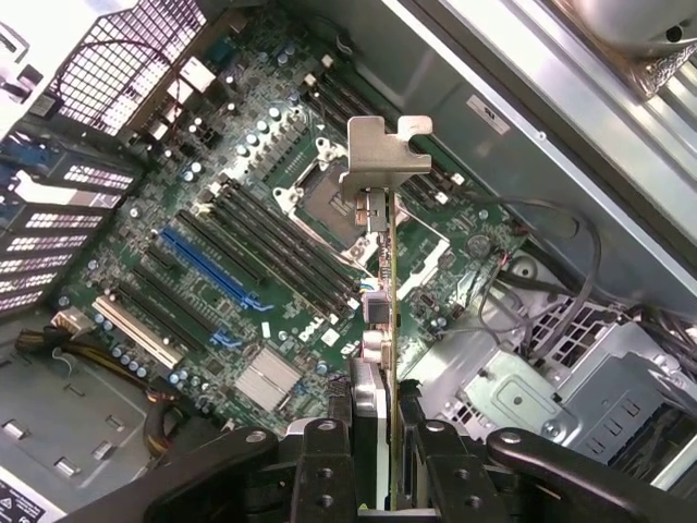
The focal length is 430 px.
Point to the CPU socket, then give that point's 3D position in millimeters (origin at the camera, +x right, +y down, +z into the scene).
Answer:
(320, 202), at (-23, -55, 366)

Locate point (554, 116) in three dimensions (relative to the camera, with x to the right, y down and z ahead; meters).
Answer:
(0.108, -0.078, 0.220)

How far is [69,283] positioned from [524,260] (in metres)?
0.405

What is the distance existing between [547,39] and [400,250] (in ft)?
0.772

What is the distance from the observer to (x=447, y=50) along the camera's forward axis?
217 millimetres

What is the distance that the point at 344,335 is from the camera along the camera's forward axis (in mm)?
379

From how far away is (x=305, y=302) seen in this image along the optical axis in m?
0.375

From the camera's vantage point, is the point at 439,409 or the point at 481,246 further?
the point at 439,409

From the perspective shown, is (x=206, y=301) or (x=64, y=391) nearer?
(x=64, y=391)

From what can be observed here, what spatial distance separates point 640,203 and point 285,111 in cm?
26.5

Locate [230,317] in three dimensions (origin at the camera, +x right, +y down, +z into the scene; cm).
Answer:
(-10.2, 4.4, 37.5)

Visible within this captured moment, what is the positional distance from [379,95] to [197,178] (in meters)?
0.169

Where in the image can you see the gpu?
[380, 283]

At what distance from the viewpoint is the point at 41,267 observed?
32.6cm

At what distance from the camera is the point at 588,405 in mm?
308

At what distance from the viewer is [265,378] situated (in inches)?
14.62

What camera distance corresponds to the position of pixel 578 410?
0.309 m

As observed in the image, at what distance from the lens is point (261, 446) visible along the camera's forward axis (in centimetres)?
9.9
